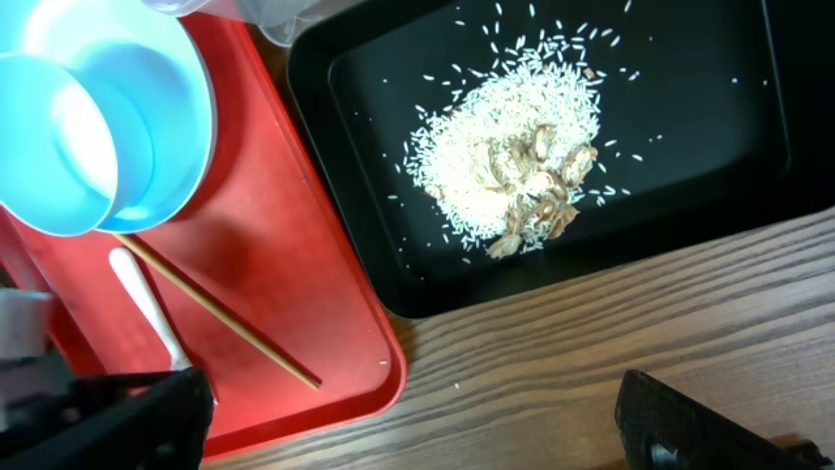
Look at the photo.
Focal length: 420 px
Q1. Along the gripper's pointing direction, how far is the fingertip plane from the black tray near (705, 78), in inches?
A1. 7.3 inches

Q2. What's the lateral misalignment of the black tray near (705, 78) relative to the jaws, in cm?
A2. right by 16.7 centimetres

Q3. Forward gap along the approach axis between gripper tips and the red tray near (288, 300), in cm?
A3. 20.9 centimetres

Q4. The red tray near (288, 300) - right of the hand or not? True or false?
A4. false

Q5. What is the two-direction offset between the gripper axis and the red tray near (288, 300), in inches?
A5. left by 3.9 inches, down by 4.5 inches

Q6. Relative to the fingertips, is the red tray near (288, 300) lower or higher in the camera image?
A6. higher

